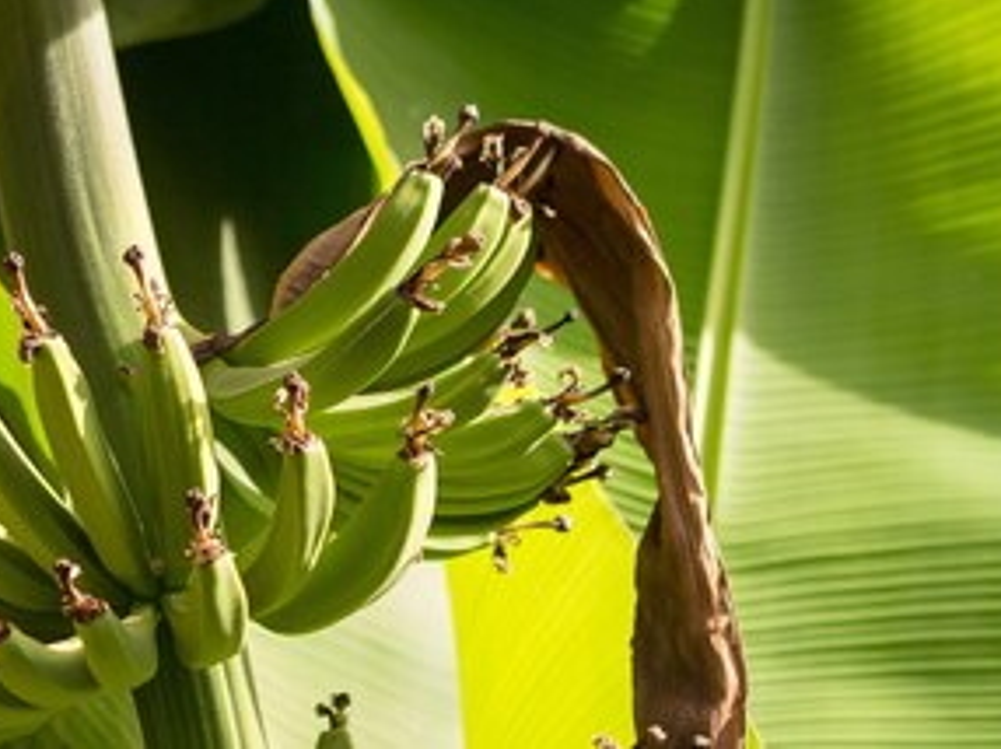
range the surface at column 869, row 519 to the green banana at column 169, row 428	0.76 metres
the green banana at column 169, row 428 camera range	1.99 metres
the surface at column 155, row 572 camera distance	2.00 metres
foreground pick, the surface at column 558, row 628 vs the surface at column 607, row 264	the surface at column 607, row 264
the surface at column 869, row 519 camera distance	2.62 metres
